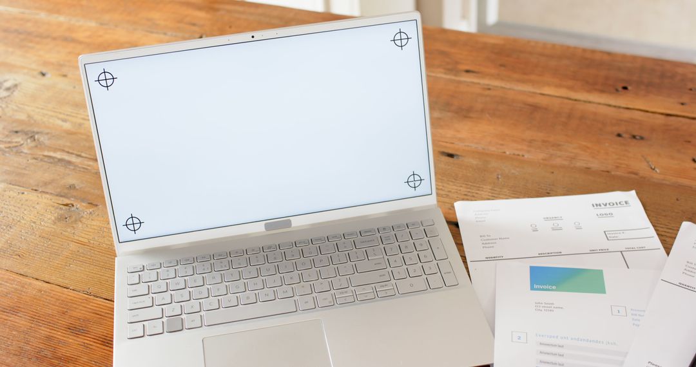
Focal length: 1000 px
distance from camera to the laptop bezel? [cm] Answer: The camera is 107.1 cm from the laptop bezel.
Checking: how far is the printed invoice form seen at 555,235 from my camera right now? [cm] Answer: The camera is 109.4 cm from the printed invoice form seen at 555,235.
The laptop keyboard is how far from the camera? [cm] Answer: It's roughly 102.8 cm from the lens.
